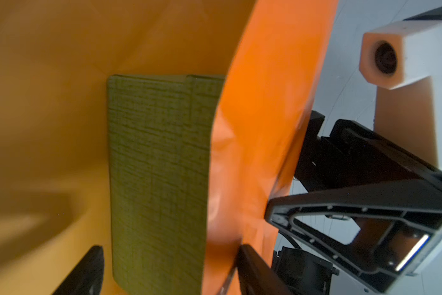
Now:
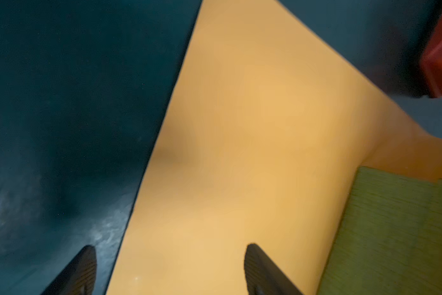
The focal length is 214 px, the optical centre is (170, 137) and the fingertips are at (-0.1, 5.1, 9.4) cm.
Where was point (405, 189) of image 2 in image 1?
[156, 108]
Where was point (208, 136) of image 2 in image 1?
out of view
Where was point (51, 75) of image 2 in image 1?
out of view
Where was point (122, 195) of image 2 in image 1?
out of view
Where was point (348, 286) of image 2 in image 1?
[131, 267]
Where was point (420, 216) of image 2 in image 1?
[177, 154]
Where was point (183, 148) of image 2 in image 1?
out of view
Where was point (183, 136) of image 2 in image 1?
out of view
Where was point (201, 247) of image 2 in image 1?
out of view
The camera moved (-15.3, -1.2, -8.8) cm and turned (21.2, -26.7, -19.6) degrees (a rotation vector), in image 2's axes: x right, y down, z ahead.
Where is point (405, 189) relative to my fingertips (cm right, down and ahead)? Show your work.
Match in image 1: (156, 108)
Lens distortion: small
With the camera's turn undone = (156, 108) rotated by (-21.2, 26.7, 19.6) degrees = (258, 205)
Disparity in x = 258 - 405 = -147 px
Pixels from centre = 258 - 170 = 88 px
Depth = (focal length * move right - pixels from centre * move ahead) / disparity = (214 * (-15.3) - 88 * (-8.8)) / (-147) = (-3274.2 - (-774.4)) / (-147) = -2499.8 / (-147) = 17.0 cm
Right of the camera: about 18.7 cm
Down from the camera: about 3.8 cm
From the fingertips = (right, down, depth) - fingertips = (18.7, 3.8, 17.0) - (-0.1, 5.1, 9.4) = (18.8, -1.3, 7.6) cm
Between the fingers? no
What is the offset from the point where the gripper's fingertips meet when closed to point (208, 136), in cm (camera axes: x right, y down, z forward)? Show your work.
Match in image 1: out of view, so can't triangulate
Depth: about 13.4 cm
Right of the camera = (x - centre x) * depth / focal length = (208 - 170) * 13.4 / 214 = 2.4 cm
Down from the camera = (y - centre y) * depth / focal length = (136 - 137) * 13.4 / 214 = -0.1 cm
From the fingertips = (right, down, depth) - fingertips = (2.4, -0.1, 13.4) - (-0.1, 5.1, 9.4) = (2.5, -5.2, 4.0) cm
Between the fingers? no
